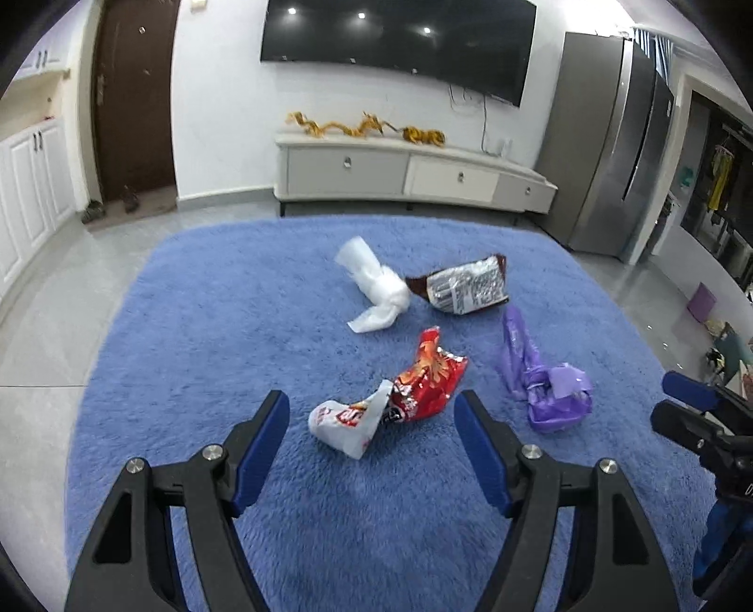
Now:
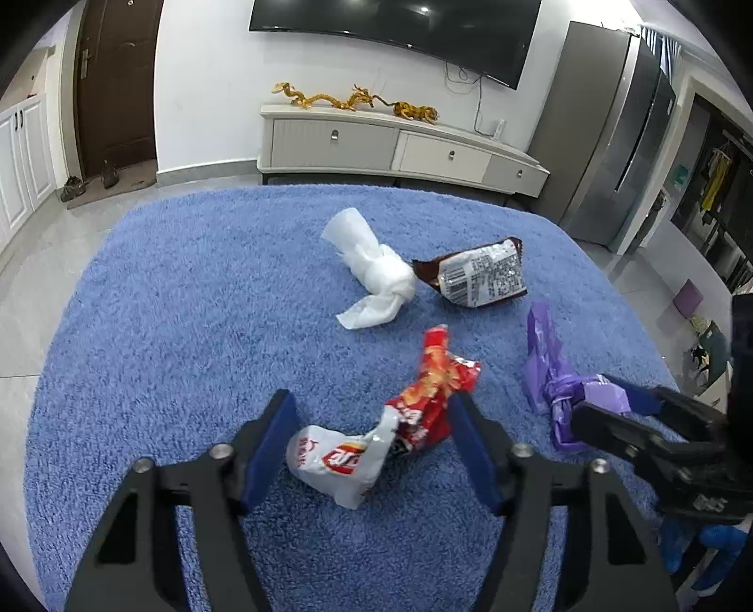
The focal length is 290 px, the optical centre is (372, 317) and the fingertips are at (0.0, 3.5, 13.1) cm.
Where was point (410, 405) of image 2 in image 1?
[404, 383]
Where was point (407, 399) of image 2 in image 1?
[403, 378]
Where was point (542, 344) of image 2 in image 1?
[517, 342]
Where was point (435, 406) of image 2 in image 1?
[424, 384]
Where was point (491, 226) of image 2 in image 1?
[485, 245]
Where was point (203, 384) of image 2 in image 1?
[243, 373]
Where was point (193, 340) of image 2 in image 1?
[233, 341]
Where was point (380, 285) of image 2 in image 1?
[381, 298]
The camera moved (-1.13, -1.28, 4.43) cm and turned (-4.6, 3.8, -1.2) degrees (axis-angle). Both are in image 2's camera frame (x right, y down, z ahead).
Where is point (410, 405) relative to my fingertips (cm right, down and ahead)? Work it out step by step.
Match in image 1: (404, 383)
Lens distortion: small
With the camera's turn undone = (404, 383) rotated by (4.6, -3.8, 1.2) degrees = (383, 359)
Disparity in y = 359 - 405 = -46 px
Pixels from centre = 359 - 317 = 42 px
Depth = (focal length × move down - pixels from centre × move ahead) / disparity = (290 × (-1.28) - 42 × 4.43) / (-46) = (-371.2 - 186.06) / (-46) = -557.26 / (-46) = 12.1 cm
Right of the camera = (x - centre x) × depth / focal length = (410 - 372) × 12.1 / 290 = 1.6 cm
Down from the camera = (y - centre y) × depth / focal length = (405 - 317) × 12.1 / 290 = 3.7 cm
From the fingertips = (right, down, depth) - fingertips = (1.6, 3.7, 12.1) - (0.0, 3.5, 13.1) = (1.6, 0.2, -1.0) cm
Between the fingers? yes
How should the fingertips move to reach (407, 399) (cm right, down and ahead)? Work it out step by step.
Match in image 1: (403, 378)
Lens distortion: small
With the camera's turn undone = (403, 378) rotated by (4.6, -3.8, 1.2) degrees = (382, 354)
Disparity in y = 354 - 399 = -45 px
Pixels from centre = 354 - 317 = 37 px
Depth = (focal length × move down - pixels from centre × move ahead) / disparity = (290 × (-1.28) - 37 × 4.43) / (-45) = (-371.2 - 163.91) / (-45) = -535.11 / (-45) = 11.9 cm
Right of the camera = (x - centre x) × depth / focal length = (407 - 372) × 11.9 / 290 = 1.4 cm
Down from the camera = (y - centre y) × depth / focal length = (399 - 317) × 11.9 / 290 = 3.4 cm
From the fingertips = (right, down, depth) - fingertips = (1.4, 3.4, 11.9) - (0.0, 3.5, 13.1) = (1.4, -0.1, -1.2) cm
Between the fingers? yes
